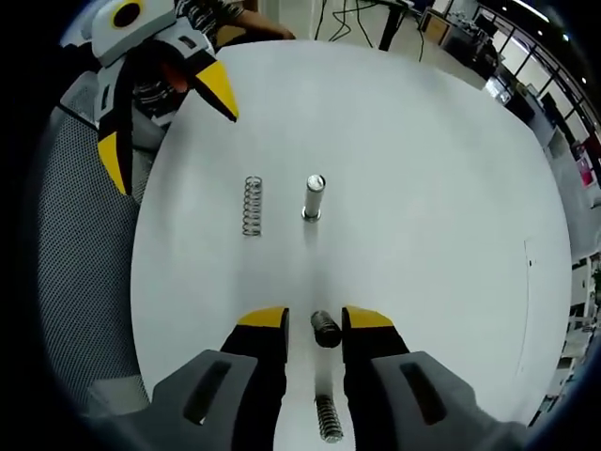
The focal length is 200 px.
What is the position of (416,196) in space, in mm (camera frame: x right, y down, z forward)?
(116, -28, 190)

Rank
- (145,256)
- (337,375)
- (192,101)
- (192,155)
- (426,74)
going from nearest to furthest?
(337,375) < (145,256) < (192,155) < (192,101) < (426,74)

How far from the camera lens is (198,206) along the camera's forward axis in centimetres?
17.5

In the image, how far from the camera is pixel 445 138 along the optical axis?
22.5 centimetres

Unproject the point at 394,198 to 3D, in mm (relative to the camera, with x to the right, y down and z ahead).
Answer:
(88, -24, 187)

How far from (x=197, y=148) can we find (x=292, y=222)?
0.146m

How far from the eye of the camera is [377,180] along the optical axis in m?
0.192

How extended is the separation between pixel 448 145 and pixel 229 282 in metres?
0.324

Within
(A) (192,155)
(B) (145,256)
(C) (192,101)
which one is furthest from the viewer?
(C) (192,101)

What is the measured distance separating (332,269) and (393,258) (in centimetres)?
5.8

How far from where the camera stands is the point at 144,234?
163 mm

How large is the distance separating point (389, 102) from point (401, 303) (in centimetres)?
26.4

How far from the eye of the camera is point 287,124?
0.210m

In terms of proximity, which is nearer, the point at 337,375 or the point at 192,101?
the point at 337,375

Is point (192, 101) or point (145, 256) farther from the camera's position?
point (192, 101)

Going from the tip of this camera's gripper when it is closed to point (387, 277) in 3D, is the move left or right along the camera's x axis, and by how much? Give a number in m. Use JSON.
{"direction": "right", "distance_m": 0.067}

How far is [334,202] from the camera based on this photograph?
18.2cm

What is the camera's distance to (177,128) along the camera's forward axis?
8.19 inches

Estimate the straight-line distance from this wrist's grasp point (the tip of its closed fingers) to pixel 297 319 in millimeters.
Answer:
32

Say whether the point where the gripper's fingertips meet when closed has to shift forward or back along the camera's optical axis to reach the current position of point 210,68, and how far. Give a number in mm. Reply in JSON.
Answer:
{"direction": "back", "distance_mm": 29}

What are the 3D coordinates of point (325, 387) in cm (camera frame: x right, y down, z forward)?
(1.5, 14.4, 12.9)

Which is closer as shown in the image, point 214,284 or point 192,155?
point 214,284

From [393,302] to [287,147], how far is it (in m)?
0.185

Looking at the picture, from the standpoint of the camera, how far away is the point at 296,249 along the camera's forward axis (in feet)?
0.549

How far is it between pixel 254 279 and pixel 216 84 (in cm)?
15.5

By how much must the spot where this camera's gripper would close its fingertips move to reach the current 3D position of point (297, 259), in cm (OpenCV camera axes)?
(-1.3, -3.1, 3.9)

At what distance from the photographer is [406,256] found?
0.169m
